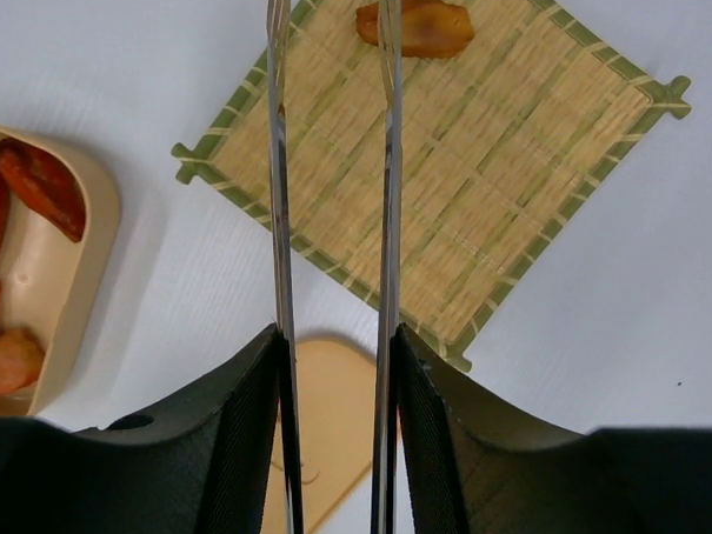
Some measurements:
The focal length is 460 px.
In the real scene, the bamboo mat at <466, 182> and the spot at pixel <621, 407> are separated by 19.6 cm, point to point.
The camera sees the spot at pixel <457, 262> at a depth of 29.8 cm.
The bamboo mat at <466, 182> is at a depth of 29.2 cm.
